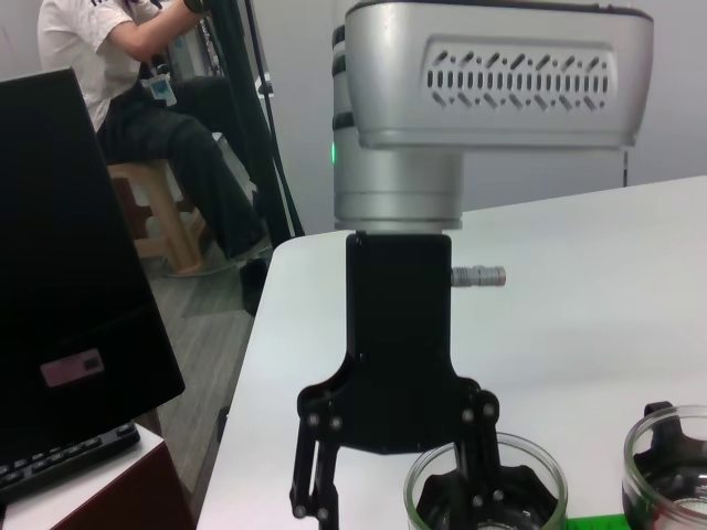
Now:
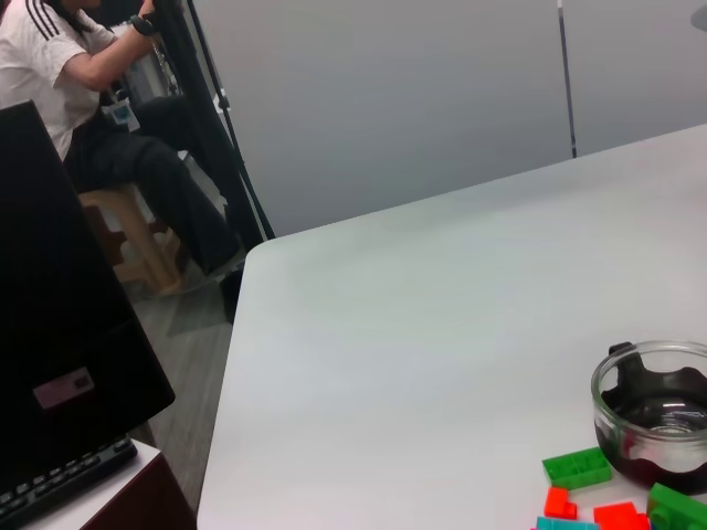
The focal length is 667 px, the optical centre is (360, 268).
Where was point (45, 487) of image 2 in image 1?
[43, 464]
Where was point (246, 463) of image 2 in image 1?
[253, 477]
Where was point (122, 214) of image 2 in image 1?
[150, 189]
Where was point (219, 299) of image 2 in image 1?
[237, 285]
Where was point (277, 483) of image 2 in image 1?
[284, 503]
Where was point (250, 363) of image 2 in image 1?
[266, 367]
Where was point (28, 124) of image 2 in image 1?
[64, 90]
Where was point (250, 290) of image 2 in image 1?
[273, 289]
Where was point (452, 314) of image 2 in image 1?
[485, 340]
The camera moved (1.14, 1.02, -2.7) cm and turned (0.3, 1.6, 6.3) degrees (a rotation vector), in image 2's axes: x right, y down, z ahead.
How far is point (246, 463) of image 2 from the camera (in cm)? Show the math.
Same point in image 1: (253, 477)
Lens distortion: small
Corrected for the turn = (253, 477) rotated by (-0.3, -1.6, -6.3) degrees = (258, 493)
Shift in y = 493 - 463 = 30 px
Pixels from centre = 493 - 268 = 225 px
Depth = (focal length * move down - pixels from centre * move ahead) / shift = (667 * 1.02 - 225 * (-2.7)) / 30 = (680.34 - (-607.5)) / 30 = 1287.84 / 30 = 42.9 cm
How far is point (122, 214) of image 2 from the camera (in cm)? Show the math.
Same point in image 1: (150, 189)
Lens distortion: small
Corrected for the turn = (150, 189) rotated by (-0.3, -1.6, -6.3) degrees = (122, 217)
Shift in y = 217 - 214 = 3 px, too small to triangulate
Estimated depth ≈ 211.6 cm
